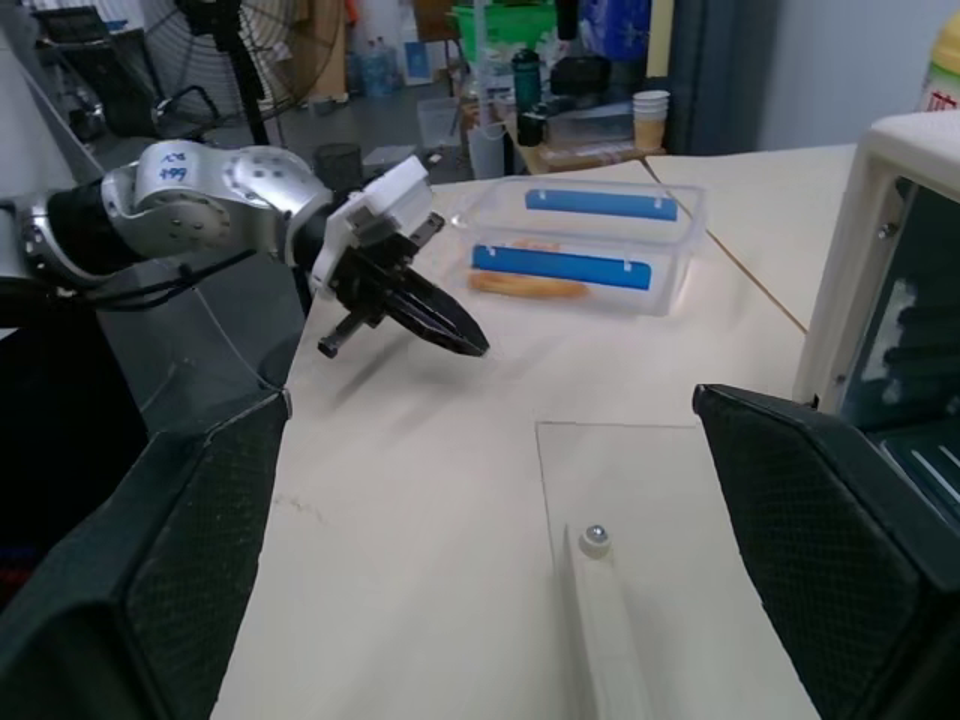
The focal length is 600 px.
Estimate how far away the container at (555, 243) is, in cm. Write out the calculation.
Real size ~ 17.1 cm
Edges: (469, 238), (693, 252)
Size in the image = sqrt((693 - 469)**2 + (252 - 238)**2) = 224 px
Distance from the camera = focal length * real size / size in the image = 600 * 17.1 / 224 = 45.8 cm
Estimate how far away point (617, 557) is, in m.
0.284
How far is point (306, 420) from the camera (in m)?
0.392
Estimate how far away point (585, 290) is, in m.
0.466
